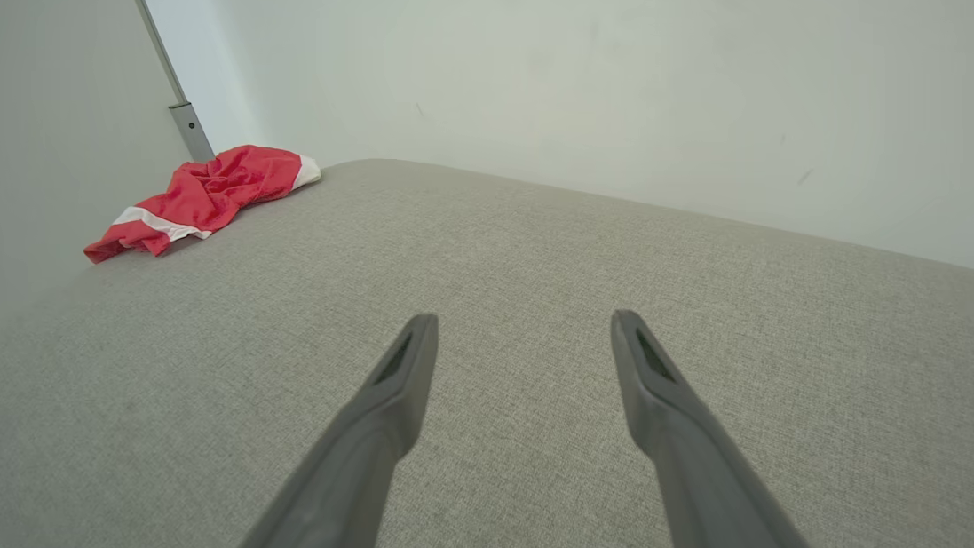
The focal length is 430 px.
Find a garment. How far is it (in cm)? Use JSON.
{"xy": [206, 198], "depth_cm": 42.5}
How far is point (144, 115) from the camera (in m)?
0.821
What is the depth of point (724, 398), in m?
0.204
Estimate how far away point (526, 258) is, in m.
0.313
